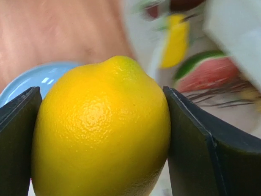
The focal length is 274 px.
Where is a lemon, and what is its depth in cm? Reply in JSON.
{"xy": [103, 159], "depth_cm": 9.3}
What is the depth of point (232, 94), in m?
0.438
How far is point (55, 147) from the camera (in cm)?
10.2
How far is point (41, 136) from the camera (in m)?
0.109
